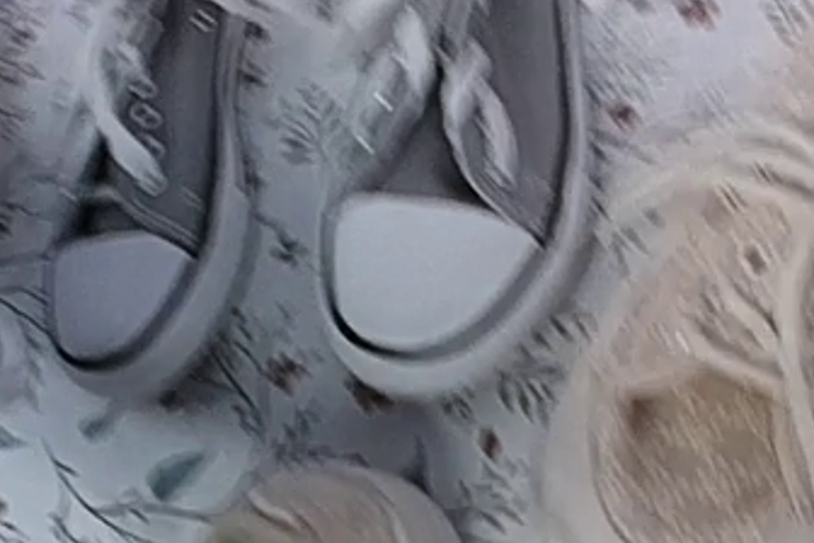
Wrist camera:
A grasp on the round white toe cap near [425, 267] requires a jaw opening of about 2.3 inches.
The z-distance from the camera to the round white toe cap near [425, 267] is 9.9 inches.
